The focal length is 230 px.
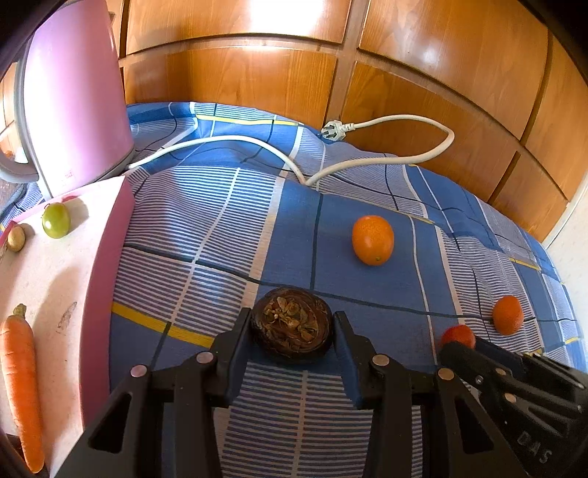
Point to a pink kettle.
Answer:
(74,92)

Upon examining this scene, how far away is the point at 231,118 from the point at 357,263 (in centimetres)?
27.8

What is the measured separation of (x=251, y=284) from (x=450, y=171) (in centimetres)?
39.9

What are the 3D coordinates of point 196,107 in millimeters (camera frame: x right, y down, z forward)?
(-141, -218, 258)

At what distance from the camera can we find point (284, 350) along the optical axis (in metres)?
0.096

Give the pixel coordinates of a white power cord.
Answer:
(367,161)

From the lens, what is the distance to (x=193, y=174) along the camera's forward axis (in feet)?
0.620

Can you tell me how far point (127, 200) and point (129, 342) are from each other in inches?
4.39

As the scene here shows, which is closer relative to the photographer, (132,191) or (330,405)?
(330,405)

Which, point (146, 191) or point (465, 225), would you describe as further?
point (465, 225)

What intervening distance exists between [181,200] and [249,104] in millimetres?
216

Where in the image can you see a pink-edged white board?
(55,279)

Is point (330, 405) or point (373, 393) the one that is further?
point (330, 405)

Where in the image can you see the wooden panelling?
(404, 74)

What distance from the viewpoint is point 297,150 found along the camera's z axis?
27.1 centimetres

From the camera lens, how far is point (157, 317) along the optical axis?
0.108 meters

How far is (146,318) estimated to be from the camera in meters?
0.105

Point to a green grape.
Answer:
(56, 219)

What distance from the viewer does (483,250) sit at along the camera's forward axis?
20.8 centimetres

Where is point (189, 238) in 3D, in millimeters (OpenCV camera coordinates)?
(-71, -12, 146)

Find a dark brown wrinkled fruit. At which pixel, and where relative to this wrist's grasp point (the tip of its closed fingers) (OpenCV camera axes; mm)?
[291,324], offset (0, -4, -30)

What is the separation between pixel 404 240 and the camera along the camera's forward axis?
0.612 feet

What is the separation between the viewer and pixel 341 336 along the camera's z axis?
95 millimetres
